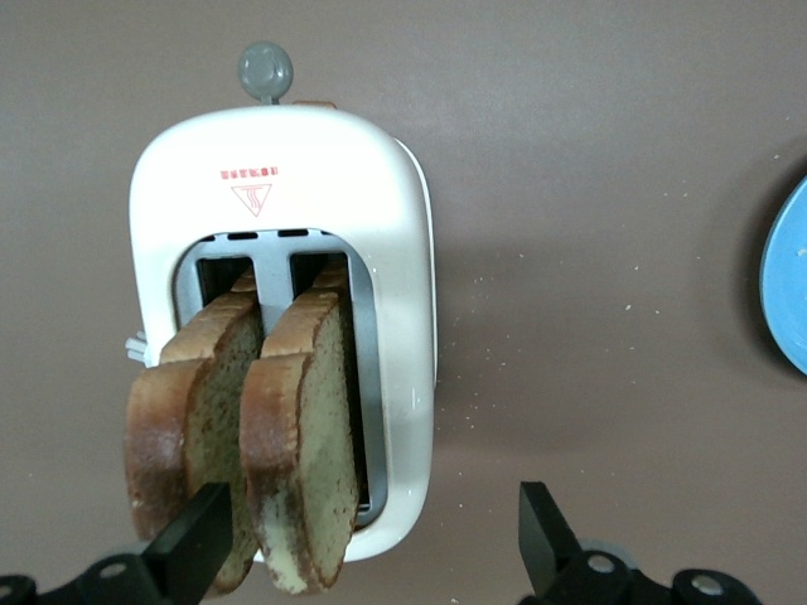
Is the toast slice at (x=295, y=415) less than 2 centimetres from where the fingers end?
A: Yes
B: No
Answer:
B
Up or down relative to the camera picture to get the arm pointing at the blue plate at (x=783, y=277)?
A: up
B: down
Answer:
A
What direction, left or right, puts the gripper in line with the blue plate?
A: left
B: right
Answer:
B
